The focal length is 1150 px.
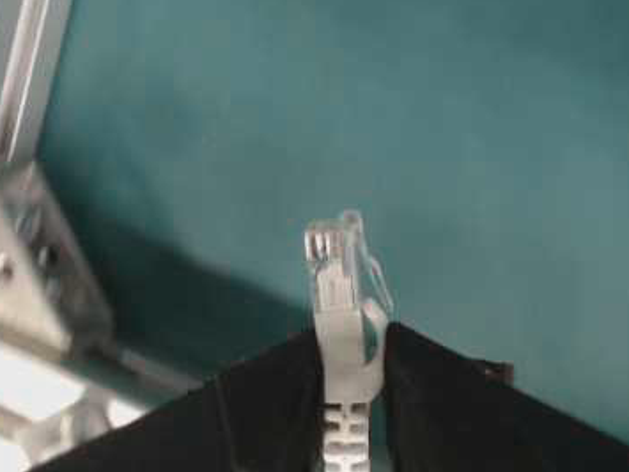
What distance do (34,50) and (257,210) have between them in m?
0.054

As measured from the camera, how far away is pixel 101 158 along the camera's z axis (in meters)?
0.248

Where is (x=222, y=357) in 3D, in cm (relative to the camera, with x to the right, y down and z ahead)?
(-2.0, 2.6, 24.5)

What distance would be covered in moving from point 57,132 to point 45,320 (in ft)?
0.148

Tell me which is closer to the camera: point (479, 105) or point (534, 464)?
point (534, 464)

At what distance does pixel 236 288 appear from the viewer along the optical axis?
242 mm

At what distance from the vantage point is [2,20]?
22.1cm

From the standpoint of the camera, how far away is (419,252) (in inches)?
8.99

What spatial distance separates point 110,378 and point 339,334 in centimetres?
8.5

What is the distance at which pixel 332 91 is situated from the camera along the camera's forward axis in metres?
0.230

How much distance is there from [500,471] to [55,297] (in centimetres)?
15.9

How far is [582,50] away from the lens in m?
0.213

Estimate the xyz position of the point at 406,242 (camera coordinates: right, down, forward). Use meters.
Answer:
(0.018, 0.001, 0.229)

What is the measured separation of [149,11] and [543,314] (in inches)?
3.96

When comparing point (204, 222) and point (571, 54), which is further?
point (204, 222)

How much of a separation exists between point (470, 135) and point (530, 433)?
4.97 inches

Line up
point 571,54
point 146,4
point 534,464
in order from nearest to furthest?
point 534,464
point 571,54
point 146,4

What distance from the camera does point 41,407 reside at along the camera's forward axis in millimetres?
225

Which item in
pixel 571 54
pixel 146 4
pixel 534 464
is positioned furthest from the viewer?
pixel 146 4

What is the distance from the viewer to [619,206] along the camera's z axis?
214 millimetres

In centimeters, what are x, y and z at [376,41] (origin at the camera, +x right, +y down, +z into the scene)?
(1.2, -3.7, 22.6)

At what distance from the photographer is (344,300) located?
157 mm
